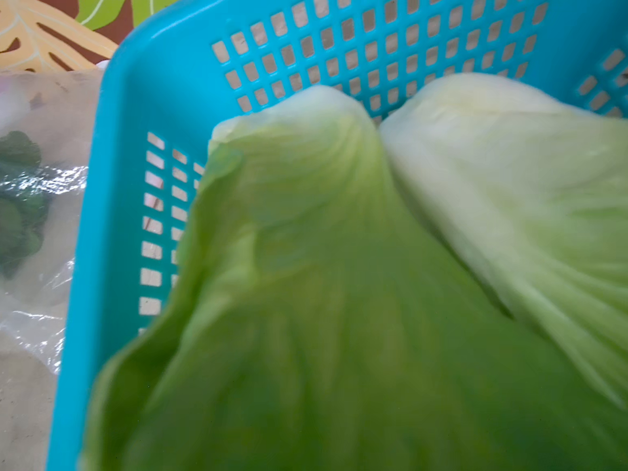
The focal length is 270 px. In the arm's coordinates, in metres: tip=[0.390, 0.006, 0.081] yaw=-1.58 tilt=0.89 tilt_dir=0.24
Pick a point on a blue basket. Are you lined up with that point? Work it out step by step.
Blue basket: pixel (218, 58)
Spot straight below the gripper: (326, 383)
Offset right in the picture ≈ -0.036 m
Offset up in the picture ≈ 0.149 m
Picture right, in the arm's axes = (cos(yaw), sin(yaw)) = (cos(-1.58), sin(-1.58)) = (-0.009, -1.000)
Picture up, in the arm's axes = (-sin(yaw), cos(yaw)) = (1.000, -0.009)
Move = offset right · picture right + offset up · picture up = -0.036 · (-0.009, -1.000) + 0.149 · (1.000, -0.009) = (0.149, 0.035) m
New position = tip + move = (0.390, 0.006) + (0.149, 0.035) = (0.539, 0.041) m
Distance to move = √(0.149² + 0.035²) = 0.153 m
Lined up (within 0.02 m)? 0.153 ≥ 0.02, so no
